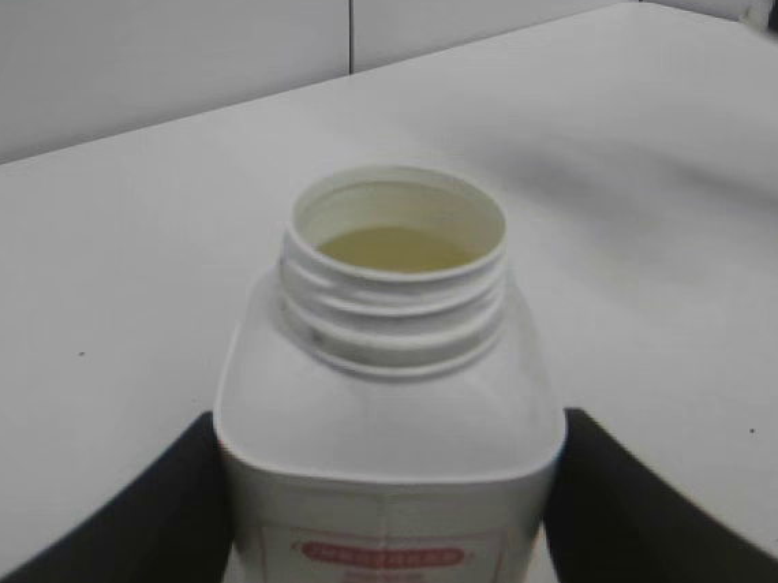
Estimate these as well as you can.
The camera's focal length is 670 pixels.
The depth of the bottle near 391,423 is 4 inches.
